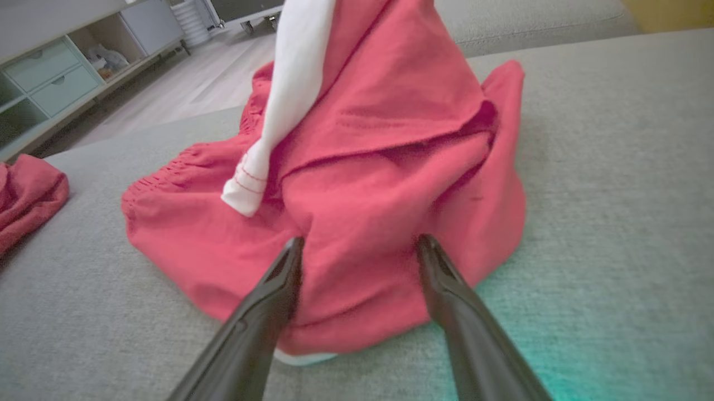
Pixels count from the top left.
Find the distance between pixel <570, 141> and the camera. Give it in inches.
~5.6 in
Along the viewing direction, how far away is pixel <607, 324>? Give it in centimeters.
~8.3 cm
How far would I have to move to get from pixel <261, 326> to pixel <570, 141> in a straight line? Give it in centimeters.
~17.0 cm
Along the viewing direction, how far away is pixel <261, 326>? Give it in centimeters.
~7.5 cm
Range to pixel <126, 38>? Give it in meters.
~1.900 m
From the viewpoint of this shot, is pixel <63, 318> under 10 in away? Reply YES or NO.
YES
